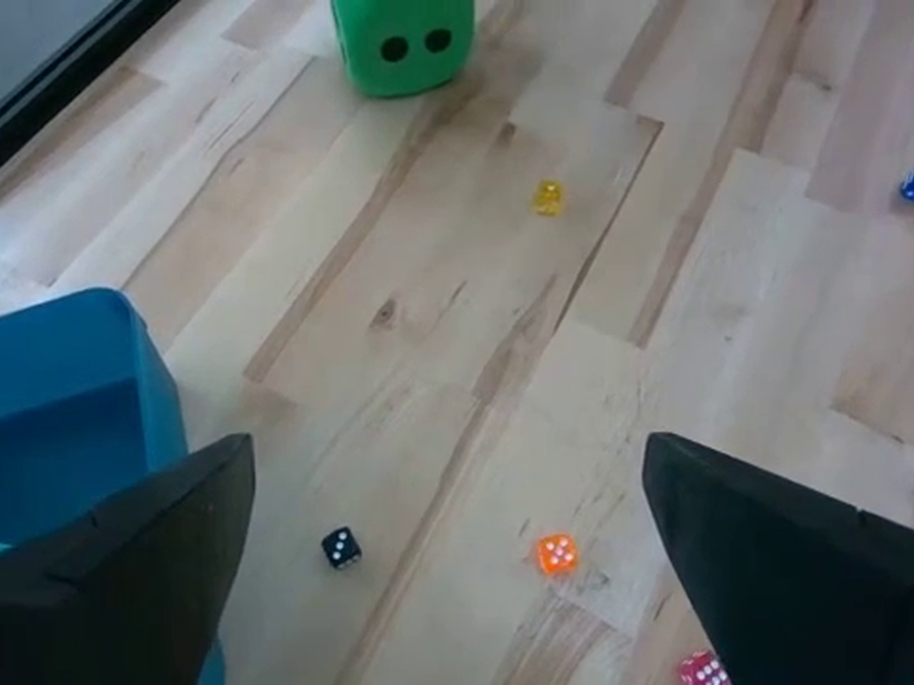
Q: In which horizontal direction in the image should the gripper be moved to line up with the orange-red die at (x=555, y=548)?
A: Right
Q: Is it at most 20 centimeters in a straight line from the gripper's fingertips to the bright green die at (x=406, y=37)?
A: Nope
Q: Would going 6.2 centimeters forward take the gripper's fingertips beyond the orange-red die at (x=555, y=548)?
A: Nope
